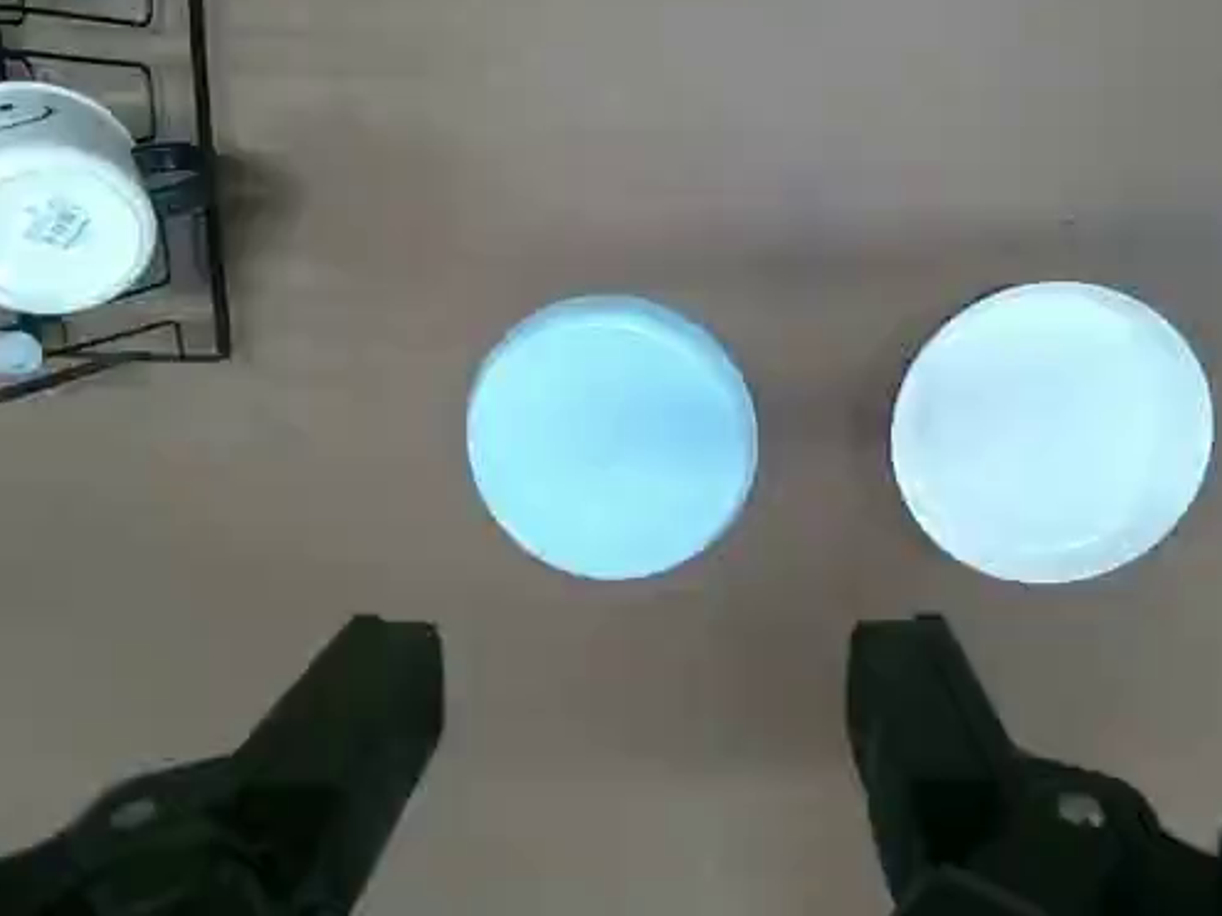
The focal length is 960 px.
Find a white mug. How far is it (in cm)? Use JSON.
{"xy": [45, 196], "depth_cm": 43.3}
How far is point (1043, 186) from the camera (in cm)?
54.6
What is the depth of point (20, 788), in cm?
68.2
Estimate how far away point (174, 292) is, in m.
0.592
